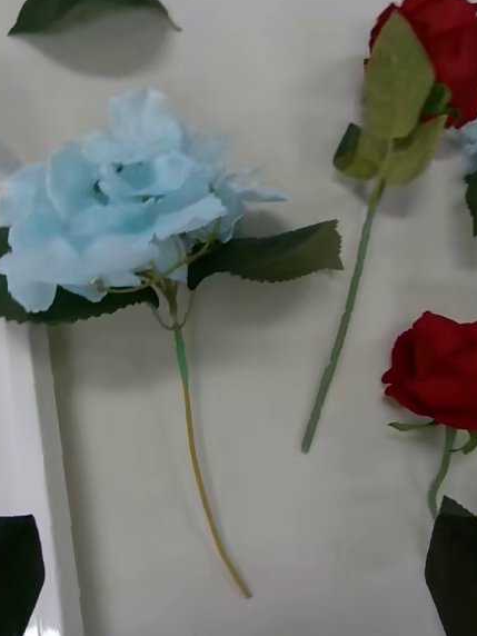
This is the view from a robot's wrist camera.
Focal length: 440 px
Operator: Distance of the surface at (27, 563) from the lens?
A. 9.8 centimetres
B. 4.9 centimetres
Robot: A. 9.8 centimetres
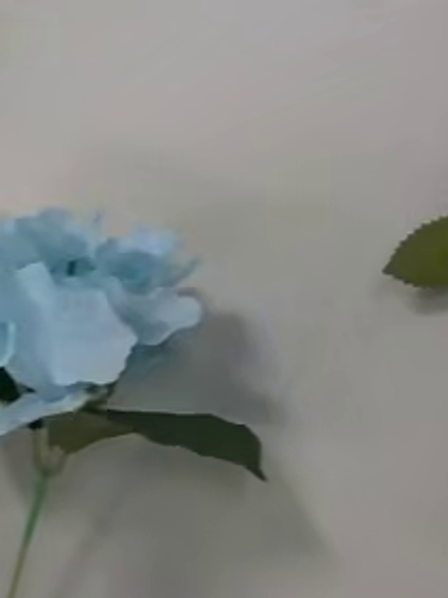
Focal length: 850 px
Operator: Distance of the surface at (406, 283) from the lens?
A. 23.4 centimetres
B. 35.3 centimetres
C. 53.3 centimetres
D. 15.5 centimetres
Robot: B. 35.3 centimetres
